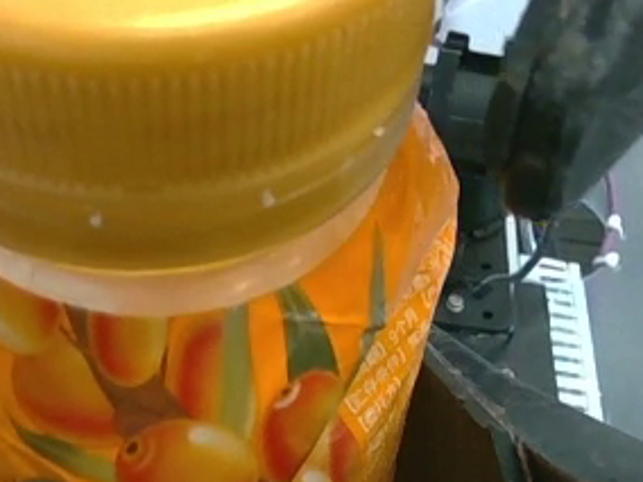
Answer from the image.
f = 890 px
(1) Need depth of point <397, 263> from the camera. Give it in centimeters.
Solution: 8.7 centimeters
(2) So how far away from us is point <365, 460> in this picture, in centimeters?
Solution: 9.9 centimeters
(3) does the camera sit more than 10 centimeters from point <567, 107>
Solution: No
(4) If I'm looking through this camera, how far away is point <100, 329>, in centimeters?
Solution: 7.3 centimeters
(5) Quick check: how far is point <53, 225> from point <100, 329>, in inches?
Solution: 0.6 inches
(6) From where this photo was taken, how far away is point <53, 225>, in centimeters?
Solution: 6.0 centimeters
